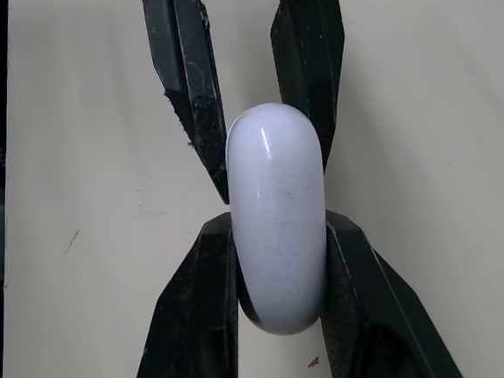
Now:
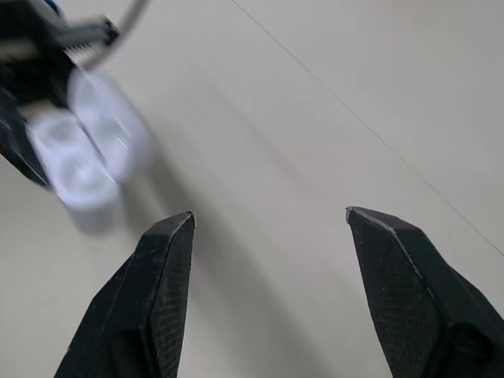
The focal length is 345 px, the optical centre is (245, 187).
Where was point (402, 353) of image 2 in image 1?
on the gripper
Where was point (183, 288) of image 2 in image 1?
on the gripper
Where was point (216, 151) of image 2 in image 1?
[391, 79]
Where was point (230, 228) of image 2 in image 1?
[394, 188]
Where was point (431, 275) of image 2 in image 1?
on the gripper
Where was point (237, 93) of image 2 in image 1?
[430, 1]
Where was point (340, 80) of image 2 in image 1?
out of view
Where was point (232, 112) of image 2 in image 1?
[420, 28]
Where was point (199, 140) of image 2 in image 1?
[370, 58]
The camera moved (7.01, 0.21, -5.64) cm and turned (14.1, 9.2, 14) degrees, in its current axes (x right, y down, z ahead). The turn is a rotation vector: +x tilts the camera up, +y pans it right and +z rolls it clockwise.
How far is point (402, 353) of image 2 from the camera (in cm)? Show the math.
In image 1: it moves with the camera, so can't triangulate
Depth ~ 7.1 cm
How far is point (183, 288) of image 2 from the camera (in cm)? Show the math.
In image 1: it moves with the camera, so can't triangulate
Depth ~ 8.4 cm
